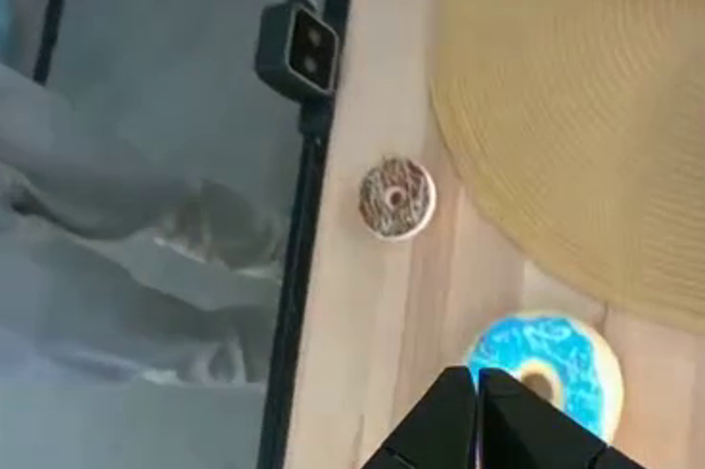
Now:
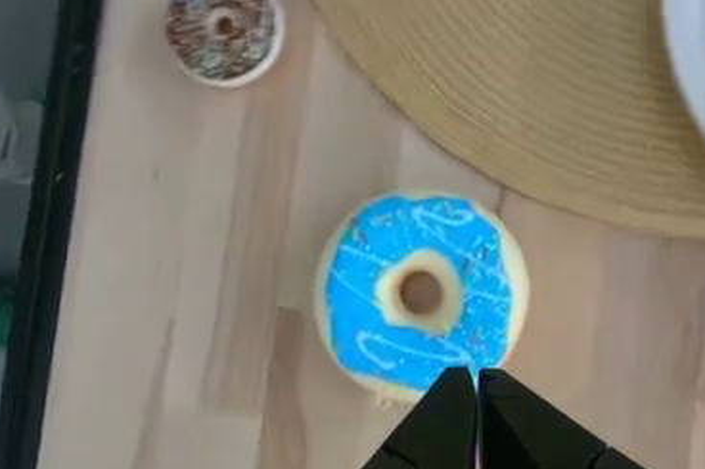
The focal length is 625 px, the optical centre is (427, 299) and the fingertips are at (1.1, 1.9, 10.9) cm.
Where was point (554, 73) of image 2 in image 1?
[641, 210]
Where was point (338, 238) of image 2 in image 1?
[471, 351]
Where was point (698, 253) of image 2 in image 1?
out of view
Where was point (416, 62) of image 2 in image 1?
[532, 210]
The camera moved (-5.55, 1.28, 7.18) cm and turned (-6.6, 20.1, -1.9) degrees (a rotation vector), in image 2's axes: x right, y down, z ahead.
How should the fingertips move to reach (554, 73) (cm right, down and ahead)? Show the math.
In image 1: (641, 210)
Lens distortion: small
Without the rotation = (641, 210) rotated by (6.6, -20.1, 1.9) degrees = (420, 145)
Parallax in x = 420 - 554 = -134 px
Pixels from centre = 420 - 427 = -7 px
Depth = (focal length × move right - pixels from centre × move ahead) / parallax = (625 × (-5.55) - (-7) × 7.18) / (-134) = (-3468.75 - (-50.26)) / (-134) = -3418.49 / (-134) = 25.5 cm
Right of the camera = (x - centre x) × depth / focal length = (554 - 427) × 25.5 / 625 = 5.2 cm
Down from the camera = (y - centre y) × depth / focal length = (73 - 299) × 25.5 / 625 = -9.2 cm
From the fingertips = (right, down, depth) - fingertips = (5.2, -9.2, 25.5) - (1.1, 1.9, 10.9) = (4.1, -11.1, 14.6) cm
Between the fingers? no
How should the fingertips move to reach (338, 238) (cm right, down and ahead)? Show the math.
In image 1: (471, 351)
Lens distortion: small
Without the rotation = (471, 351) rotated by (6.6, -20.1, 1.9) degrees = (246, 276)
Parallax in x = 246 - 338 = -92 px
Pixels from centre = 246 - 427 = -181 px
Depth = (focal length × move right - pixels from centre × move ahead) / parallax = (625 × (-5.55) - (-181) × 7.18) / (-92) = (-3468.75 - (-1299.58)) / (-92) = -2169.17 / (-92) = 23.6 cm
Right of the camera = (x - centre x) × depth / focal length = (338 - 427) × 23.6 / 625 = -3.4 cm
Down from the camera = (y - centre y) × depth / focal length = (238 - 299) × 23.6 / 625 = -2.3 cm
From the fingertips = (right, down, depth) - fingertips = (-3.4, -2.3, 23.6) - (1.1, 1.9, 10.9) = (-4.5, -4.2, 12.7) cm
Between the fingers? no
